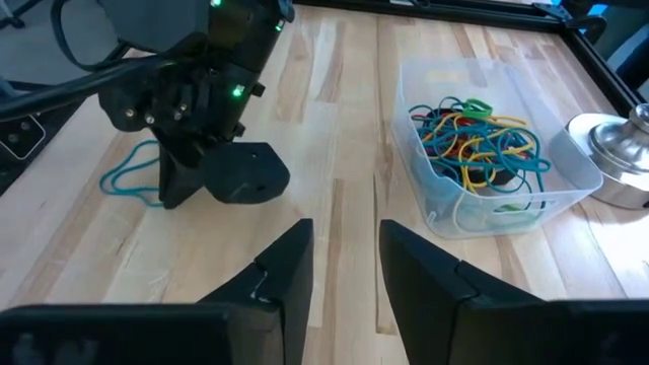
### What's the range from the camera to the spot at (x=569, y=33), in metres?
0.596 m

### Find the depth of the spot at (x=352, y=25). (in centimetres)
57.9 cm

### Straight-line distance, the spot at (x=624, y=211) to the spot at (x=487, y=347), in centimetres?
43.6 cm

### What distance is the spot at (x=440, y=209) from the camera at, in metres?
0.304 m

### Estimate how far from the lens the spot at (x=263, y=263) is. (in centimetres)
7.2 cm

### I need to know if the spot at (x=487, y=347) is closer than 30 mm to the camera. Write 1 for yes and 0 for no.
0

